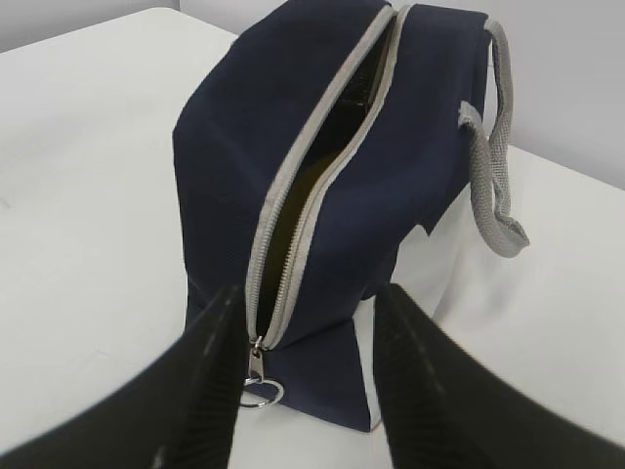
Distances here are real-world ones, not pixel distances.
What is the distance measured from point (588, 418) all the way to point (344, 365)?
17.8 cm

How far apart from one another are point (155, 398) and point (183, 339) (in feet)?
0.063

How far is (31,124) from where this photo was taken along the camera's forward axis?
21.97 inches

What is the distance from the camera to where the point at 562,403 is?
12.88 inches

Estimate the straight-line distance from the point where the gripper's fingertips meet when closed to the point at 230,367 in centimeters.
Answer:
2.9

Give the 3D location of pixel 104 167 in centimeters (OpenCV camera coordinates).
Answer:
(-21.8, -5.0, 50.2)

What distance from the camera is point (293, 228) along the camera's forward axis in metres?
0.208

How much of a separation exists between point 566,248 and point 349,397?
10.73 inches

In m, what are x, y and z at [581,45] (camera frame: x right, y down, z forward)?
(0.269, -0.171, 0.487)

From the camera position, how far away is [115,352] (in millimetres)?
343

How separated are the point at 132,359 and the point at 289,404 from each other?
0.121 m

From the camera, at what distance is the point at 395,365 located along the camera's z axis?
0.098 meters

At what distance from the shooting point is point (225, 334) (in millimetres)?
92

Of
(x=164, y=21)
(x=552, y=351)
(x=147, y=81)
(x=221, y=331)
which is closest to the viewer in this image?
(x=221, y=331)

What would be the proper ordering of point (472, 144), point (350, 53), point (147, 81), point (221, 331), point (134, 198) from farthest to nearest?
1. point (147, 81)
2. point (134, 198)
3. point (350, 53)
4. point (472, 144)
5. point (221, 331)

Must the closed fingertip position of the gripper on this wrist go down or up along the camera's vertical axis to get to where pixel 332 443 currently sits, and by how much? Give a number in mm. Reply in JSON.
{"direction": "down", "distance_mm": 116}

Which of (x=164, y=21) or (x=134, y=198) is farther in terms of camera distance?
(x=164, y=21)

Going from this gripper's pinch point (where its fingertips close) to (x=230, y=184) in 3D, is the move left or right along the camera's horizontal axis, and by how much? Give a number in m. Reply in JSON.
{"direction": "left", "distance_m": 0.035}

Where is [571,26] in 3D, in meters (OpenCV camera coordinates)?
(0.257, -0.189, 0.483)

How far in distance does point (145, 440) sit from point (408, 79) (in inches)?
9.17

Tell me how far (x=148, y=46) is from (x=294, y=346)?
63.8cm

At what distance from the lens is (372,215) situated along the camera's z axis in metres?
0.202

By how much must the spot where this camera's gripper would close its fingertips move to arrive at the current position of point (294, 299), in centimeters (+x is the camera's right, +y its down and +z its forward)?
(-0.8, 1.2, 9.2)

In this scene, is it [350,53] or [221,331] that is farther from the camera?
[350,53]

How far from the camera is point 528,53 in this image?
524mm

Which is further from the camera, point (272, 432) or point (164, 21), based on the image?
point (164, 21)

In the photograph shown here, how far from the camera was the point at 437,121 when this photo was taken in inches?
8.59
